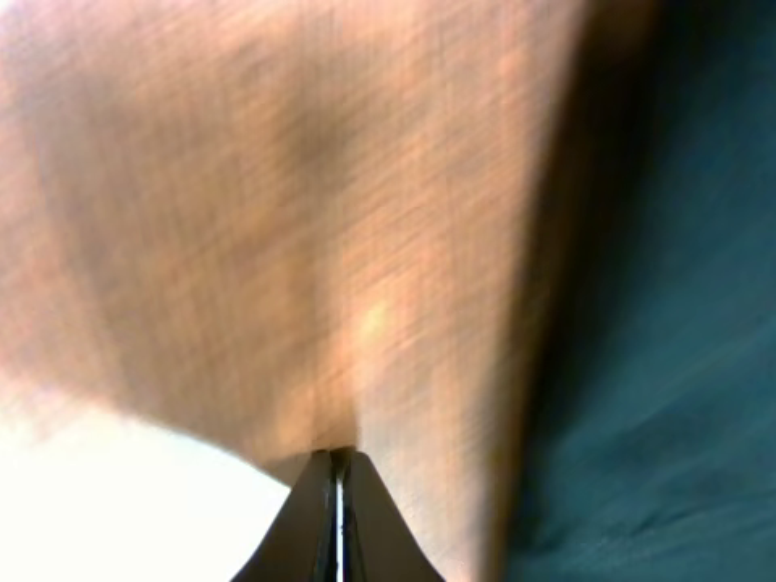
displacement to the black fabric at pixel (692, 479), fingertip origin, gripper axes -> 9.5 cm right, 3.5 cm down and 3.3 cm forward in the hand's frame.
